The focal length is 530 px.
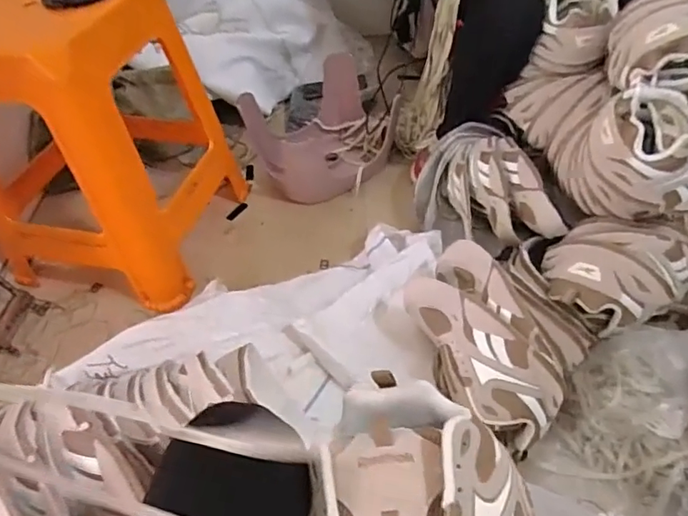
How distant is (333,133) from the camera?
48.27 inches

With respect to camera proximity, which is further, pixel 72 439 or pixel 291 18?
pixel 291 18

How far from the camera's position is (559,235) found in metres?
0.828

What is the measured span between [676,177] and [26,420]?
2.665 ft

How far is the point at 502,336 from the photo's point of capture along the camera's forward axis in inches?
26.88

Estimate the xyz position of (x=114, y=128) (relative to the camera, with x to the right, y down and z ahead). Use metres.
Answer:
(-0.349, -0.197, 0.812)

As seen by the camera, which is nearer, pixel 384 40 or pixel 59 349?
pixel 59 349

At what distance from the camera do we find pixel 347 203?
43.91 inches

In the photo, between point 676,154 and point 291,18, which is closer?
point 676,154

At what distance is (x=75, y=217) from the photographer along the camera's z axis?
1288mm

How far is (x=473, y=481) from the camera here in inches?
13.43

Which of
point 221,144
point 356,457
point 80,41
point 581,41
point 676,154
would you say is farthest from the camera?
point 221,144

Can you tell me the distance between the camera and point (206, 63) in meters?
1.255

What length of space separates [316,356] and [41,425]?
36.3 cm

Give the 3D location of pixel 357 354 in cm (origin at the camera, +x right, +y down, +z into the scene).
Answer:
(2.1, 14.4, 80.0)

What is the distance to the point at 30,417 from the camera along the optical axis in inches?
22.27

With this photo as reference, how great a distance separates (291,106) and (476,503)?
117.6cm

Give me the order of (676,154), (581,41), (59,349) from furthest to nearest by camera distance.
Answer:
(59,349)
(581,41)
(676,154)

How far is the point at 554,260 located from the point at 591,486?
1.005 ft

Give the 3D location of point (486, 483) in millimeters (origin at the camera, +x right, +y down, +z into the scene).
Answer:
(94, 148, 351)

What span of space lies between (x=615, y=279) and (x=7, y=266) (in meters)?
1.070

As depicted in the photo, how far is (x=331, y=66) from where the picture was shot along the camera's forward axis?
3.904ft

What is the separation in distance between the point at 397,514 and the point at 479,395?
369 mm
